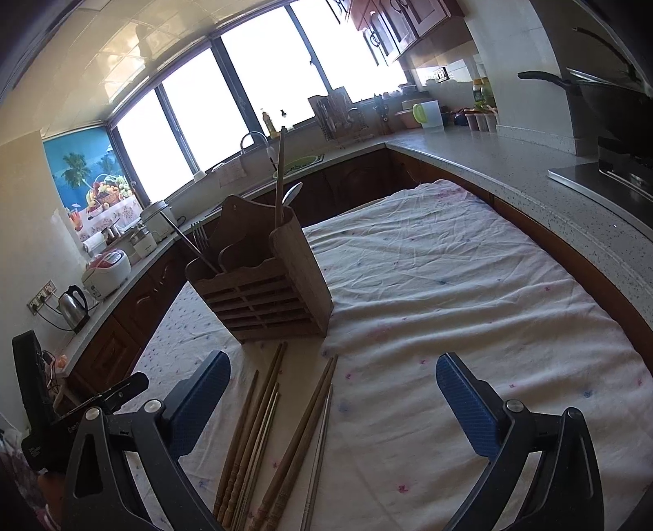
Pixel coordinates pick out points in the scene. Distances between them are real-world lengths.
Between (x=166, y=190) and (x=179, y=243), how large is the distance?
0.964 metres

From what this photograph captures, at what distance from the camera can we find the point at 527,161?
0.368m

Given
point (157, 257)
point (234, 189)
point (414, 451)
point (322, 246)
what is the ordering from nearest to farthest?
point (414, 451) < point (322, 246) < point (157, 257) < point (234, 189)

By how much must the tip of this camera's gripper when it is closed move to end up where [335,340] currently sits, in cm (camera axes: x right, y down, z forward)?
(0.4, 3.3, 15.4)

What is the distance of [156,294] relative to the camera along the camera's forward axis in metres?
1.170

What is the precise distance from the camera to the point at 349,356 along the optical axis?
0.848 ft

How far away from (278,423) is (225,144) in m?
2.162

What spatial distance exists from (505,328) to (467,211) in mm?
275

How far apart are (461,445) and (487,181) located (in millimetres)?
423

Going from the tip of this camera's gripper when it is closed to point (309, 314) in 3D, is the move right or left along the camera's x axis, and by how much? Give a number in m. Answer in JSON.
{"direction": "left", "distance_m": 0.025}

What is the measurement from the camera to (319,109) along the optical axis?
1338mm

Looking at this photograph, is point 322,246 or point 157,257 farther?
point 157,257

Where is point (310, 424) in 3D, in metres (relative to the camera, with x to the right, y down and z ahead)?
(-0.019, 0.132, 0.204)

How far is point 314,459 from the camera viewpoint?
0.175 metres

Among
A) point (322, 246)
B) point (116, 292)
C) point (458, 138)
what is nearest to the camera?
point (322, 246)

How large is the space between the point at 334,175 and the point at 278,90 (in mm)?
1059

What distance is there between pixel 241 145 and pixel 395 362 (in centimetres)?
175.0

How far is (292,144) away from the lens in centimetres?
159.8

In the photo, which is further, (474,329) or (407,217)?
(407,217)

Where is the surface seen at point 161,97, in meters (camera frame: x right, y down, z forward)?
(-1.514, -1.633, 1.395)

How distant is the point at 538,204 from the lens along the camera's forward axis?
0.807 ft

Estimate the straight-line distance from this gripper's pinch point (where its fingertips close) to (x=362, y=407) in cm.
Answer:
11.1

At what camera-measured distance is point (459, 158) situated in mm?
501

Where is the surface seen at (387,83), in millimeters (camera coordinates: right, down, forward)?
(428, -1506, 1449)

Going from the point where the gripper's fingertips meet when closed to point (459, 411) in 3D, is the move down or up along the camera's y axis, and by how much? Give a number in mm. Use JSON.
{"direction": "down", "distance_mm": 17}

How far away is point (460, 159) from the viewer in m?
0.493

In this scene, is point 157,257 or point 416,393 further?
point 157,257
